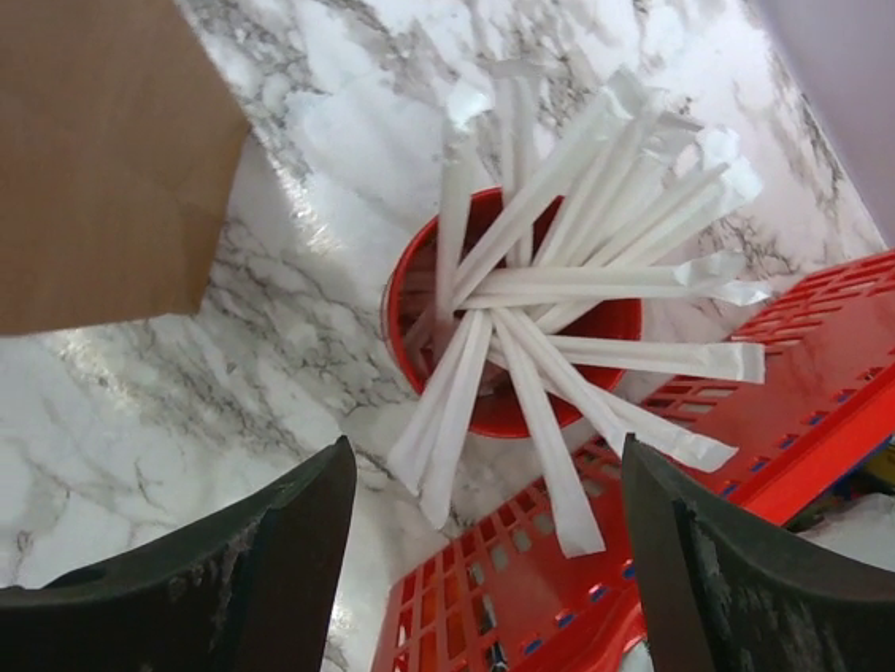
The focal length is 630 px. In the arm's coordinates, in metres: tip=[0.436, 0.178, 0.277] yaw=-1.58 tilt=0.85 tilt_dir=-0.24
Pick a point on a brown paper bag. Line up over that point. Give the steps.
Brown paper bag: pixel (115, 215)
Where the gripper would land: (435, 415)
Error right in the image ≈ -0.114 m
Error up in the image ≈ 0.077 m
Image right, in the arm's axes = (cos(yaw), sin(yaw)) = (cos(-1.58), sin(-1.58)) = (-0.009, -1.000)
Image up, in the arm's axes = (-sin(yaw), cos(yaw)) = (1.000, -0.009)
Move = error right · image right + error up · image up = -0.114 · (-0.009, -1.000) + 0.077 · (1.000, -0.009) = (0.078, 0.113) m
Target = tip + move = (0.436, 0.178) + (0.078, 0.113) = (0.514, 0.291) m
Length of the move = √(0.078² + 0.113²) = 0.137 m
Lined up before moving (within 0.02 m)? 0.137 ≥ 0.02, so no
